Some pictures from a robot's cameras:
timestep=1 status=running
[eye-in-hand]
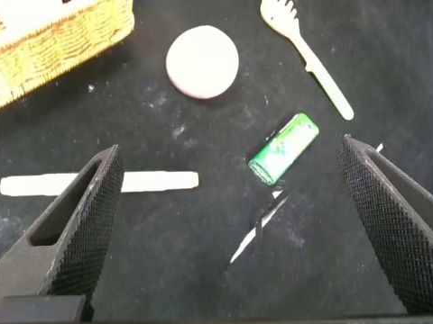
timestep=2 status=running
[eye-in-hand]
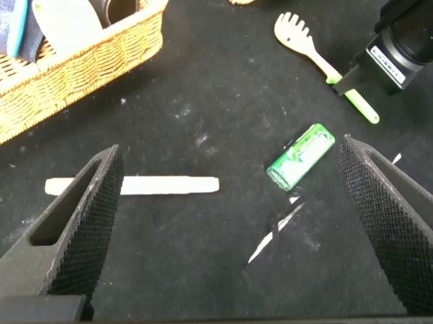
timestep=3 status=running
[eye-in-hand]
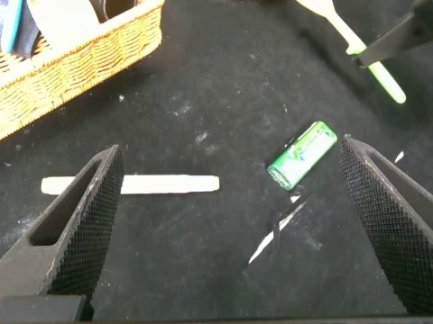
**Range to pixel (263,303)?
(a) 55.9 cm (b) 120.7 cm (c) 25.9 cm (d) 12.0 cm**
(c)

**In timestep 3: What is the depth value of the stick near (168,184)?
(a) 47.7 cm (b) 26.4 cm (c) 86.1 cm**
(b)

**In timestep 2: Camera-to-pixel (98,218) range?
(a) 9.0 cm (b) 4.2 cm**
(a)

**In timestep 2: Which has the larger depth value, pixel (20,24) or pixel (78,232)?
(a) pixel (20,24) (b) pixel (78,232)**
(a)

